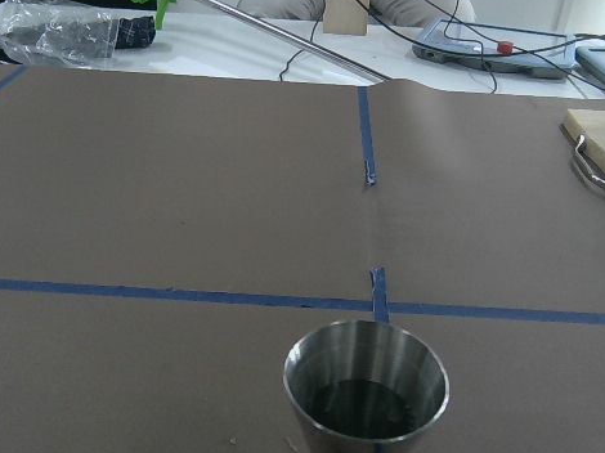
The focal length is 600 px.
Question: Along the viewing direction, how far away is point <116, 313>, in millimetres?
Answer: 366

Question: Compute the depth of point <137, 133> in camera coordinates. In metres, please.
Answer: 0.582

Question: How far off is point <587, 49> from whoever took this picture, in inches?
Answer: 45.2

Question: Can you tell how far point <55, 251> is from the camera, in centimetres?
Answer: 41.8

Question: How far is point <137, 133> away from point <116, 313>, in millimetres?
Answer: 263

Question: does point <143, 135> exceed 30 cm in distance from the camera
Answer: yes

